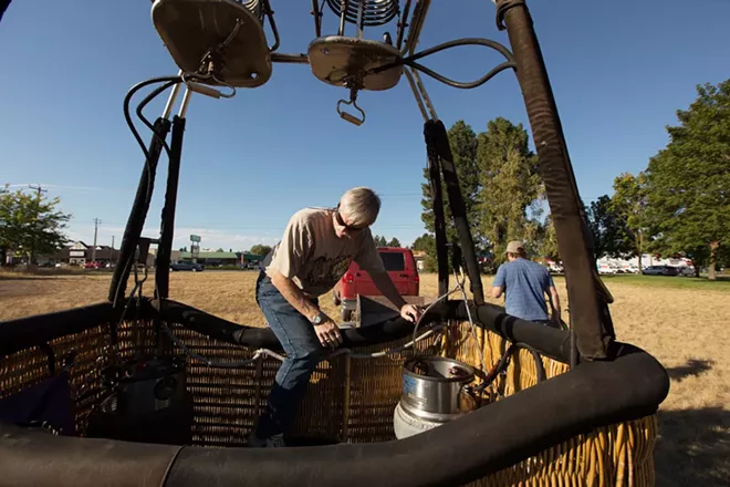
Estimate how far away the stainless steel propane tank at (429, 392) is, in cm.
132.0
